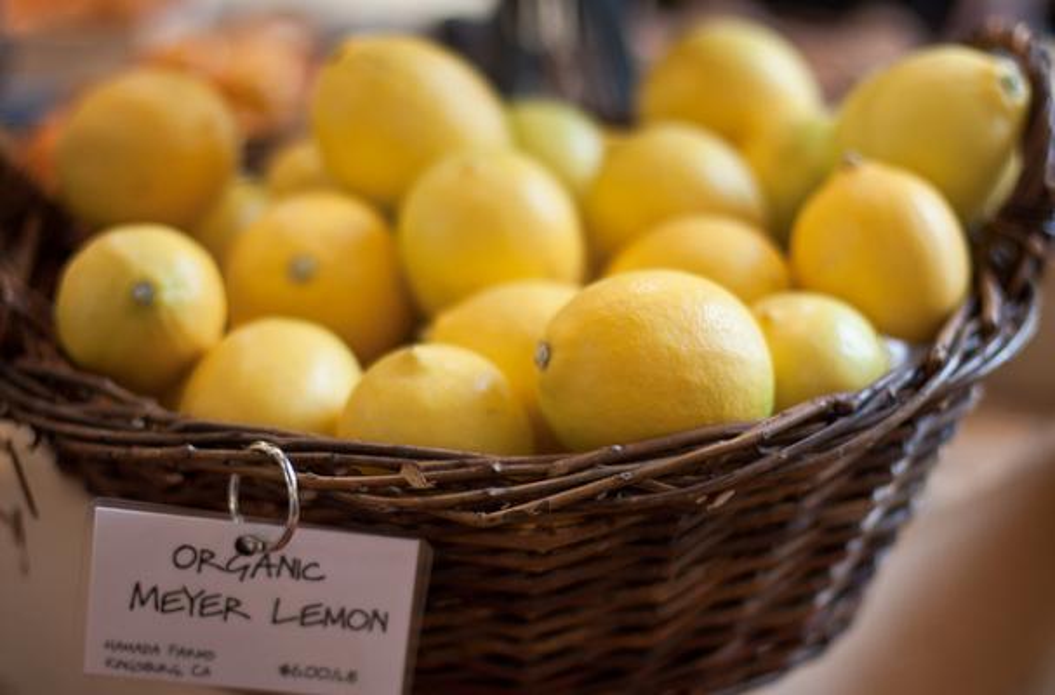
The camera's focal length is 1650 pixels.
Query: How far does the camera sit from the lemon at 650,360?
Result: From the lens, the lemon at 650,360 is about 514 mm away.
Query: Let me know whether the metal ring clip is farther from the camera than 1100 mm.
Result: no
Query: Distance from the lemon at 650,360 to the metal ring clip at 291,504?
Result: Measured in 3D, the distance from the metal ring clip at 291,504 to the lemon at 650,360 is 120 mm.
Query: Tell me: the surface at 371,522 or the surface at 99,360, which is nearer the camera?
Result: Comparing the surface at 371,522 and the surface at 99,360, the smaller distance from the camera belongs to the surface at 371,522.
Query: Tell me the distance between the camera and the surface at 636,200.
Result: The camera depth at the surface at 636,200 is 682 mm.
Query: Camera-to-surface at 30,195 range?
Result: The depth of the surface at 30,195 is 708 mm.
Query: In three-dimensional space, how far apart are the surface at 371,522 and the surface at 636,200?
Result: Straight-line distance, the surface at 371,522 to the surface at 636,200: 232 mm.
